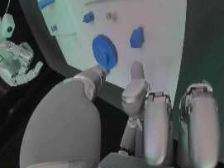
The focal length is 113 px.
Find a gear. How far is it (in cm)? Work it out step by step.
Pixel: (104, 50)
Opposite edges: (93, 40), (116, 63)
Apparent size = √((116 - 93)² + (63 - 40)²) = 33 px
True size ≈ 5.8 cm
Distance from the camera = focal length · true size / apparent size = 113 · 5.8 / 33 = 19.9 cm
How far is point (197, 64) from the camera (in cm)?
13.2
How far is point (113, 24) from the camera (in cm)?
17.8
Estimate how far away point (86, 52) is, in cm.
28.1
